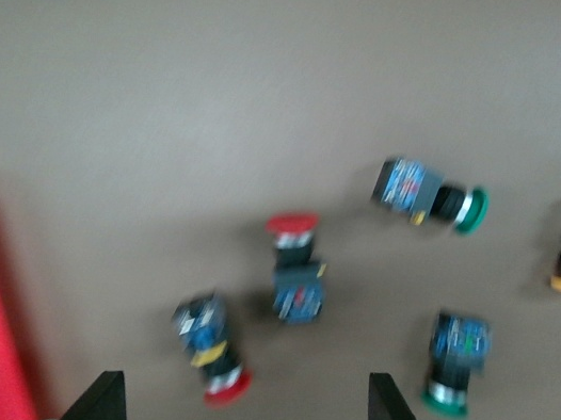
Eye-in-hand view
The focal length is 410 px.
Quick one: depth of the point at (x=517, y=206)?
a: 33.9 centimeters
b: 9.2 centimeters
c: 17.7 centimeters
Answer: a
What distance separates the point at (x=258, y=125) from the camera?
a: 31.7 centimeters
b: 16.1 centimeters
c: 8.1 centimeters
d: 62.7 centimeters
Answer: a
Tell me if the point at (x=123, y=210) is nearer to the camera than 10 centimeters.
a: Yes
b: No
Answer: b
